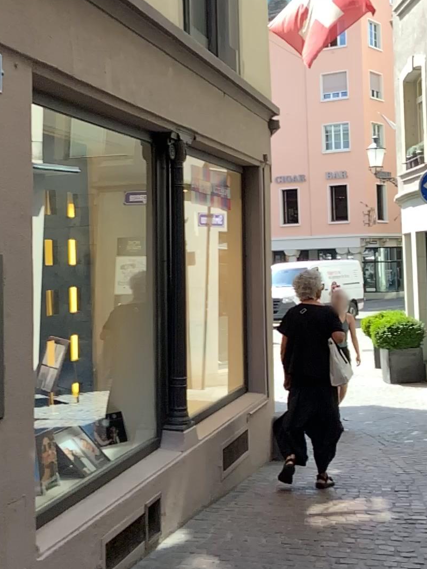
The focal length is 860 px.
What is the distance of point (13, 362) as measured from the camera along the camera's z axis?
3.57 meters

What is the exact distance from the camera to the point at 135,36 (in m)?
4.66

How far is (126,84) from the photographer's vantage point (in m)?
4.53

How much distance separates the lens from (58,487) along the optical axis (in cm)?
449

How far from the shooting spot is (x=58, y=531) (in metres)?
3.93

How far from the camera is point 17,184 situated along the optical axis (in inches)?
143

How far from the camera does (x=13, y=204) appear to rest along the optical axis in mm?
3598
